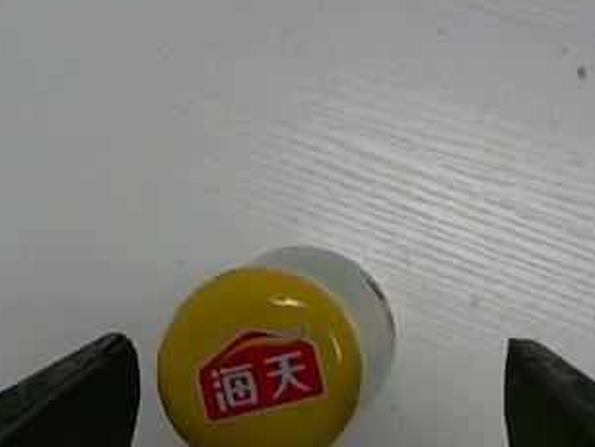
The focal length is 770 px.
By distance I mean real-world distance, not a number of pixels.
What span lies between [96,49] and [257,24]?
0.222ft

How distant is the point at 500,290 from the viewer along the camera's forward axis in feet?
0.990

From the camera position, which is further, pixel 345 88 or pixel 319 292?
pixel 345 88

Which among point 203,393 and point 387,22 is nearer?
point 203,393

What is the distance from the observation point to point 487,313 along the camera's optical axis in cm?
30.1

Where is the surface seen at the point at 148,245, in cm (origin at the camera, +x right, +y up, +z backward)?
(-6.0, -0.9, -31.4)

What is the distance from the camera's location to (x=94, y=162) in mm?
320

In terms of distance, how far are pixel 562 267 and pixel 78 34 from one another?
22.0 cm

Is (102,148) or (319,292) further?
(102,148)

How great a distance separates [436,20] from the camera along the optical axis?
12.38 inches

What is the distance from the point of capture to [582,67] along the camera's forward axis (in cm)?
30.8

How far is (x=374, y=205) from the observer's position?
309 mm

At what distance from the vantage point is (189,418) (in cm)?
11.8

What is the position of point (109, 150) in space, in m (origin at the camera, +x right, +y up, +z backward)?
(-0.076, 0.029, -0.320)

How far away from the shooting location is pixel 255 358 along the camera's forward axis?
117mm

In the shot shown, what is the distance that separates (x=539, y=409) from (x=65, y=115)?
256mm

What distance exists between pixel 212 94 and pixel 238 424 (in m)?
0.220

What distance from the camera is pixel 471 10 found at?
0.314 m

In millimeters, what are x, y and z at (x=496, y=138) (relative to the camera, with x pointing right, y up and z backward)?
(81, 34, -308)

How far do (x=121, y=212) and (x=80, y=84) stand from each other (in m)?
0.056

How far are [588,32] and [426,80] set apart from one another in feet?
0.227
